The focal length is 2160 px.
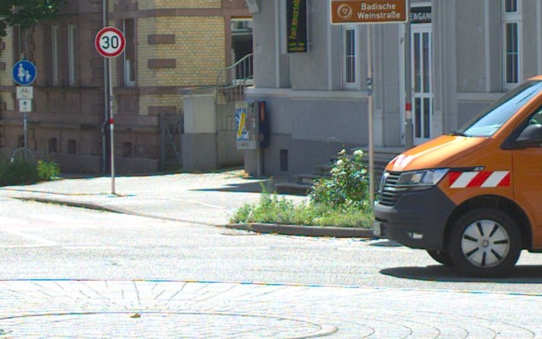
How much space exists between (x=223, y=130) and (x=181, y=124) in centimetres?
287

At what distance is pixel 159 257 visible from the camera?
22.8 m

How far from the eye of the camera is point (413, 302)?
677 inches

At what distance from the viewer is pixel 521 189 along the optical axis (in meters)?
20.1

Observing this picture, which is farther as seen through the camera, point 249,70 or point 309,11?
point 249,70

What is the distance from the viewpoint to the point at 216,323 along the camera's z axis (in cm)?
1454

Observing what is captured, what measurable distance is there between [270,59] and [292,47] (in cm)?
92

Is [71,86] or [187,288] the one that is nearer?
[187,288]

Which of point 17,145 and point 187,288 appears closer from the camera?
point 187,288

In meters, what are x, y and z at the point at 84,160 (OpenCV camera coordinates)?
(-4.99, -0.23, 57.62)

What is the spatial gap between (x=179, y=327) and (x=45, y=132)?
46982 mm

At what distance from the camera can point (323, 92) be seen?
42680mm

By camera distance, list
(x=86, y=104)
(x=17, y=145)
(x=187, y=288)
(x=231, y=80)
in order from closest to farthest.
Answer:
(x=187, y=288) → (x=231, y=80) → (x=86, y=104) → (x=17, y=145)

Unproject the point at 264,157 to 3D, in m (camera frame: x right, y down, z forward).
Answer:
(-0.13, -0.26, 47.45)

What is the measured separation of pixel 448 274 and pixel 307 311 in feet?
16.3

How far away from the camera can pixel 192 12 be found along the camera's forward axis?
174ft

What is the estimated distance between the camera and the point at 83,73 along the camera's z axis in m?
57.7

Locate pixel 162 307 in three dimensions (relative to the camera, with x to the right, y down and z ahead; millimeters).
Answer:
(-814, 1025, 16139)

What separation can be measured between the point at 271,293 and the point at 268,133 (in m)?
28.7

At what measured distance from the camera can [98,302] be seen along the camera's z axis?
16.4 meters

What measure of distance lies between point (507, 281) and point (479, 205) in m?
0.76

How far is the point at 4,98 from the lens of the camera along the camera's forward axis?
6300cm

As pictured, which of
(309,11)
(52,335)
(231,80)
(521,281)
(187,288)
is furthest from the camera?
(231,80)
